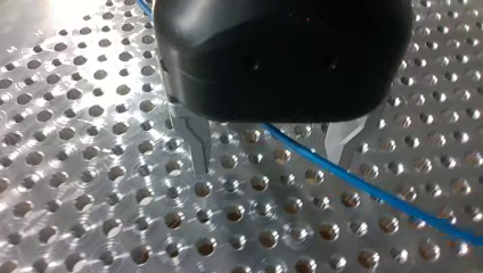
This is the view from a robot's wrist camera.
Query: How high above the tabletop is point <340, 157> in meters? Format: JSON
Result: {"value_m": 0.026}
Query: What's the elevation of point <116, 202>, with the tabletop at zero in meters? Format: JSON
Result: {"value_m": 0.000}
